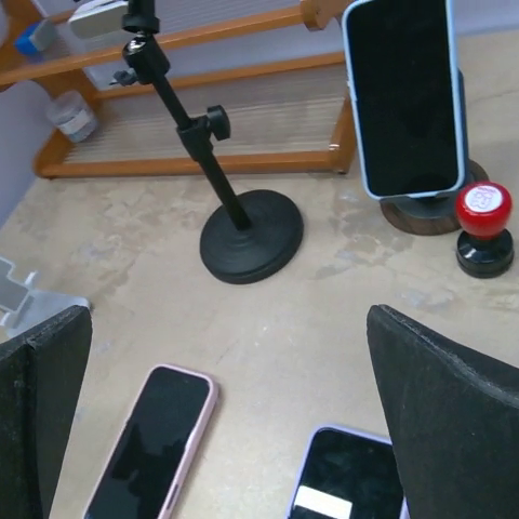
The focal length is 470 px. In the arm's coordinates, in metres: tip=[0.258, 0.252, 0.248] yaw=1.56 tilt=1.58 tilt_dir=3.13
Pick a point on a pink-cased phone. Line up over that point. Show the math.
Pink-cased phone: at (197, 431)
Spot straight below the gripper: (375, 487)
Gap right in the image ≈ -0.133 m
Gap up in the image ≈ 0.056 m
Image right, in the arm's axes = (cos(yaw), sin(yaw)) = (cos(1.56), sin(1.56)) = (0.011, 1.000)
Image up, in the arm's axes = (-sin(yaw), cos(yaw)) = (-1.000, 0.011)
Move = gap right × image right + gap up × image up = -0.133 × (0.011, 1.000) + 0.056 × (-1.000, 0.011) = (-0.057, -0.132) m
Target = tip + move = (0.258, 0.252) + (-0.057, -0.132) = (0.201, 0.120) m
Length of the move = √((-0.057)² + (-0.132)²) = 0.144 m
Lined up already (within 0.02 m)? 0.144 ≥ 0.02, so no
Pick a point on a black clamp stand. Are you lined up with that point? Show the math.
Black clamp stand: at (252, 235)
Spot straight below the gripper: (375, 487)
Gap right in the image ≈ -0.072 m
Gap up in the image ≈ 0.236 m
Image right, in the arm's axes = (cos(yaw), sin(yaw)) = (cos(1.56), sin(1.56)) = (0.011, 1.000)
Image up, in the arm's axes = (-sin(yaw), cos(yaw)) = (-1.000, 0.011)
Move = gap right × image right + gap up × image up = -0.072 × (0.011, 1.000) + 0.236 × (-1.000, 0.011) = (-0.237, -0.069) m
Target = tip + move = (0.258, 0.252) + (-0.237, -0.069) = (0.021, 0.183) m
Length of the move = √((-0.237)² + (-0.069)²) = 0.247 m
Lined up (within 0.02 m)? 0.247 ≥ 0.02, so no
